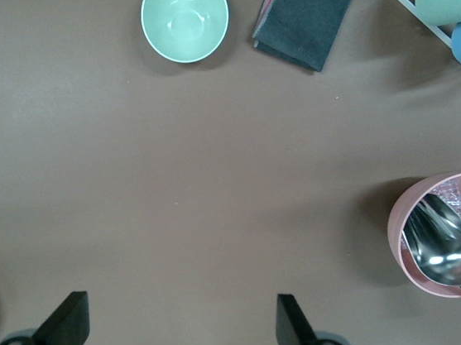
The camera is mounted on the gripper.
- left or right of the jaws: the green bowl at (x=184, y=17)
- Left
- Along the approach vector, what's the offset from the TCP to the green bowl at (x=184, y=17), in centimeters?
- Approximately 34.6 cm
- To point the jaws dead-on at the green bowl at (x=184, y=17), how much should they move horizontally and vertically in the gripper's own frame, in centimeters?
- Left 1.8 cm, up 27.2 cm
